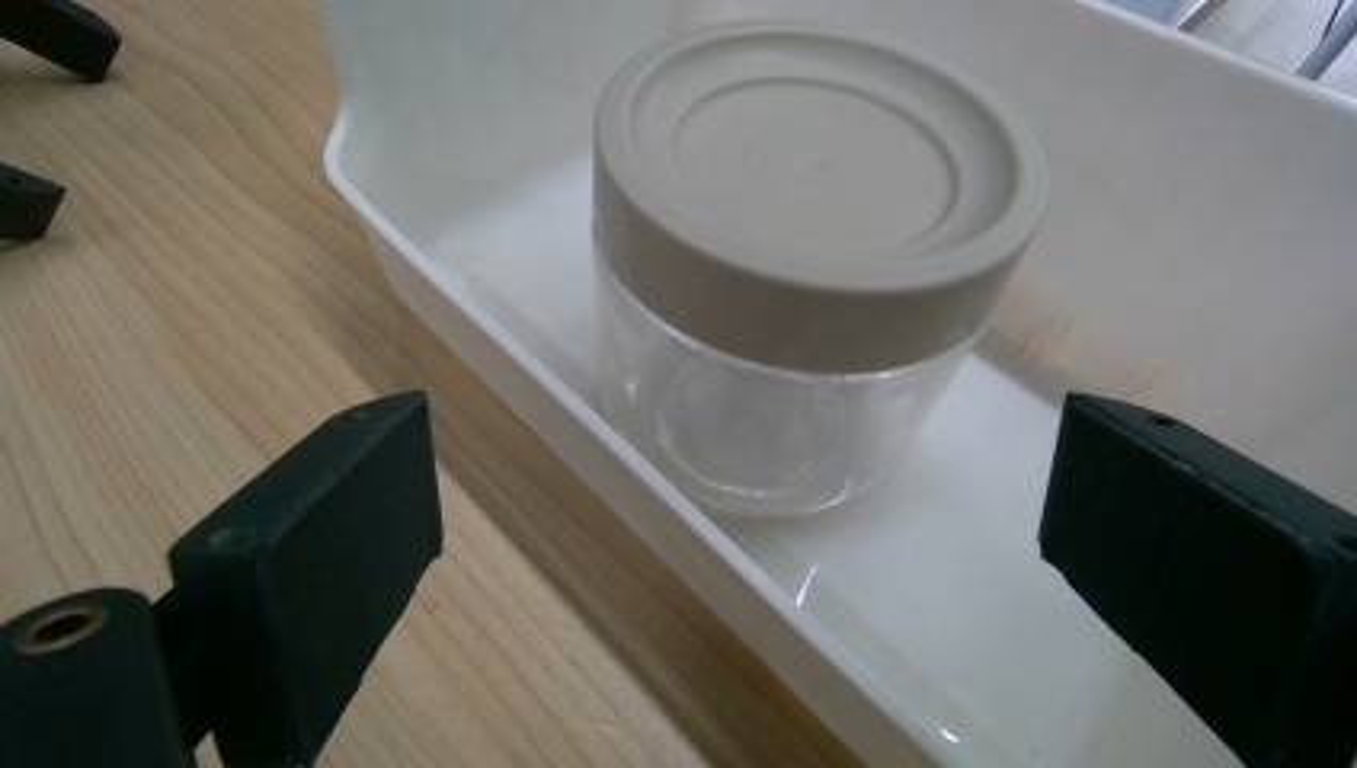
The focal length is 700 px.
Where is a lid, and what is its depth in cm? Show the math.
Pixel: (820, 171)
Edge pixels: (596, 140), (1015, 257)
Apparent size = √((1015 − 596)² + (257 − 140)²) = 435 px
Real size ≈ 6.8 cm
Distance from the camera = focal length × real size ÷ apparent size = 700 × 6.8 ÷ 435 = 10.9 cm
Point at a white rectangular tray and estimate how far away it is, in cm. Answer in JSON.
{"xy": [1179, 308], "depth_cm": 17.3}
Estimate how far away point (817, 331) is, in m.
0.103
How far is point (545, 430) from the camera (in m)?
0.163
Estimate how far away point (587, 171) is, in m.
0.247
